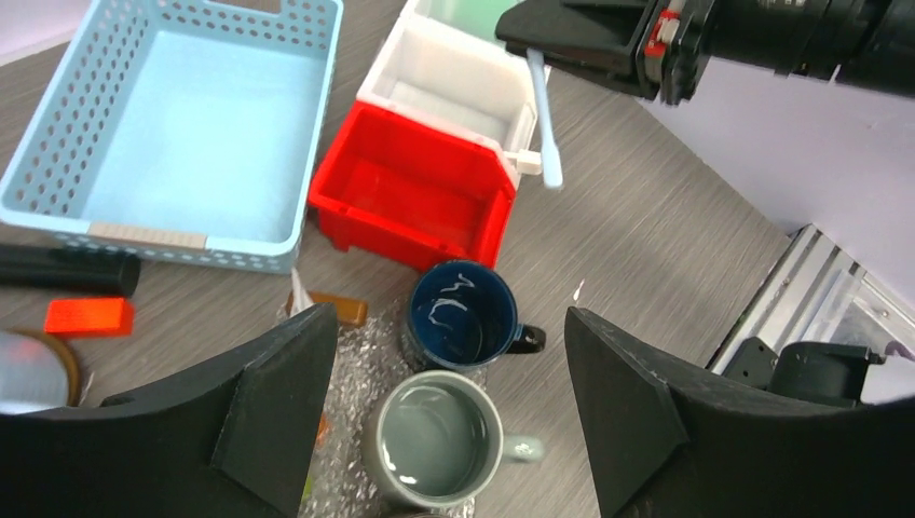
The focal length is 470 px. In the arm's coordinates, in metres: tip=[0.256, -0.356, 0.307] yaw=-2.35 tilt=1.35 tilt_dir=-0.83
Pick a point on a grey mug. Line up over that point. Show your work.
Grey mug: pixel (431, 437)
Going straight down, the gripper lands at: (389, 414)
Offset right in the image ≈ 0.044 m
Offset up in the image ≈ -0.006 m
Image right, in the arm's axes = (cos(yaw), sin(yaw)) = (cos(-2.35), sin(-2.35)) = (-0.703, -0.711)
Image up, in the arm's axes = (-sin(yaw), cos(yaw)) = (0.711, -0.703)
Move = offset right × image right + offset up × image up = 0.044 × (-0.703, -0.711) + (-0.006) × (0.711, -0.703) = (-0.035, -0.027) m
Target = tip + move = (0.256, -0.356) + (-0.035, -0.027) = (0.221, -0.383) m
Distance to move = √((-0.035)² + (-0.027)²) = 0.044 m
Lined up already (within 0.02 m)? 0.044 ≥ 0.02, so no
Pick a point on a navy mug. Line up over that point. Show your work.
Navy mug: pixel (464, 313)
Going straight down, the gripper lands at: (389, 414)
Offset right in the image ≈ 0.069 m
Offset up in the image ≈ 0.101 m
Image right, in the arm's axes = (cos(yaw), sin(yaw)) = (cos(-2.35), sin(-2.35)) = (-0.703, -0.711)
Image up, in the arm's axes = (-sin(yaw), cos(yaw)) = (0.711, -0.703)
Move = offset right × image right + offset up × image up = 0.069 × (-0.703, -0.711) + 0.101 × (0.711, -0.703) = (0.023, -0.120) m
Target = tip + move = (0.256, -0.356) + (0.023, -0.120) = (0.279, -0.476) m
Distance to move = √(0.023² + (-0.120)²) = 0.122 m
Lined up already (within 0.02 m)? 0.122 ≥ 0.02, so no
